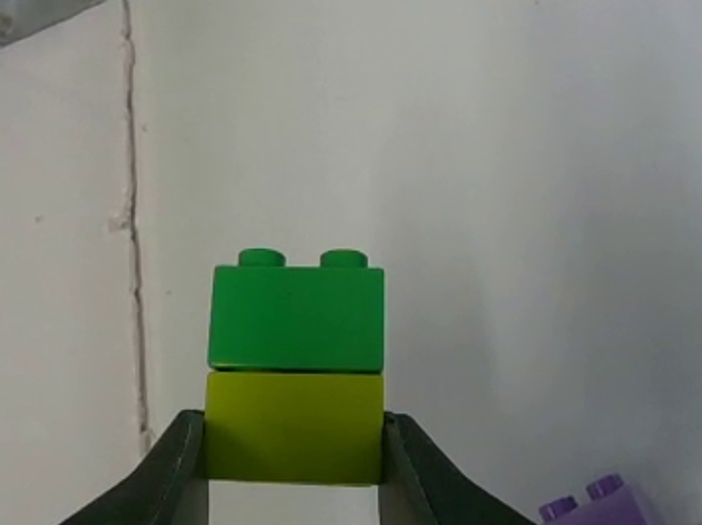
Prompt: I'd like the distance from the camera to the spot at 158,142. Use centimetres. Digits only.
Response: 38.1

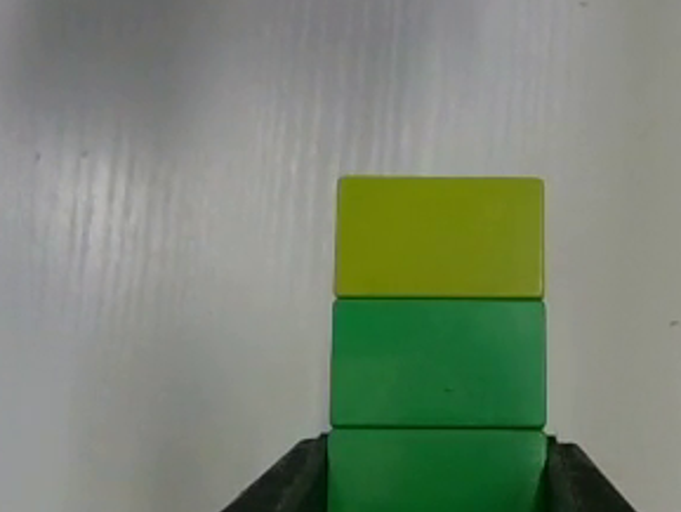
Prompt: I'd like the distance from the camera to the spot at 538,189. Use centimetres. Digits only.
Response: 14.0

